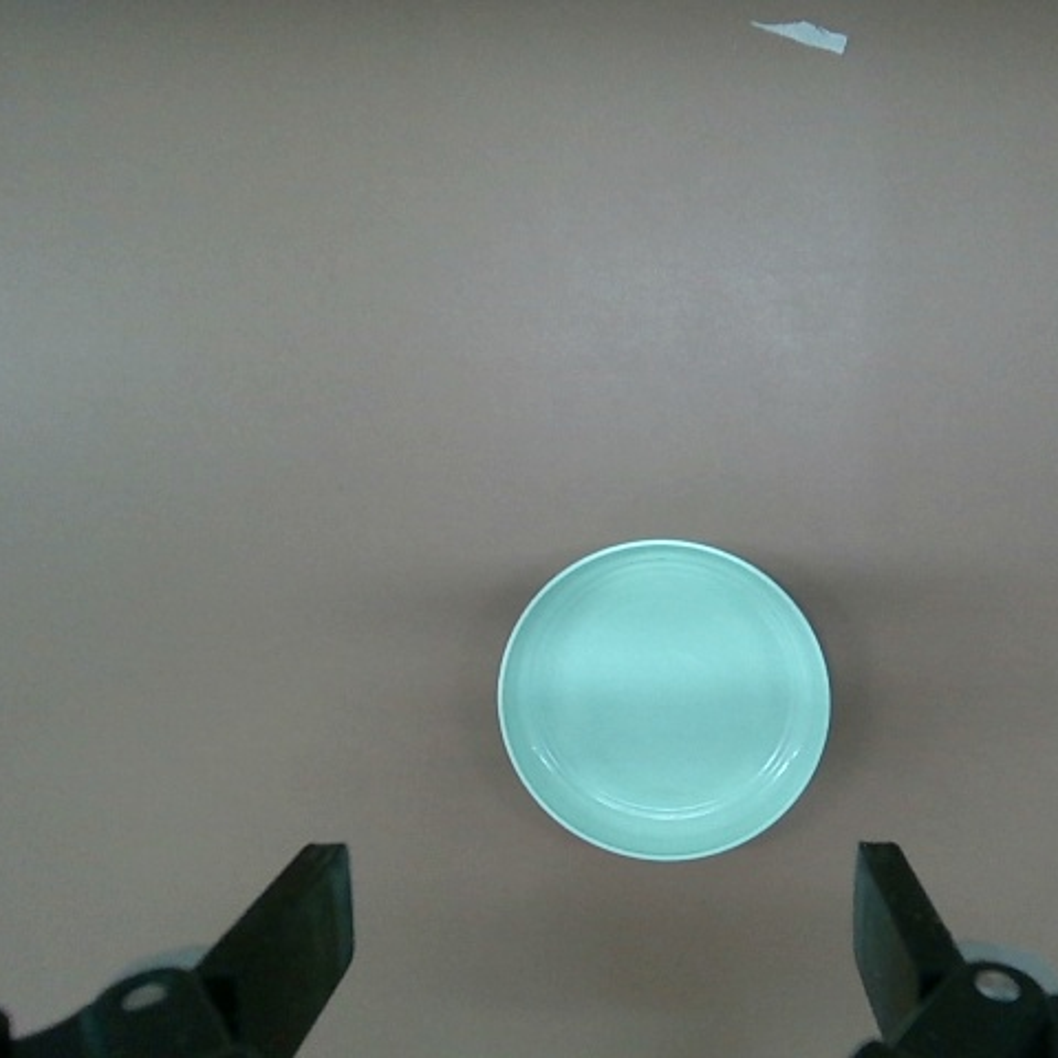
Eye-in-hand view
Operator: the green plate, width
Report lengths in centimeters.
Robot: 19.5cm
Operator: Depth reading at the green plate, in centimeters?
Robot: 52.3cm
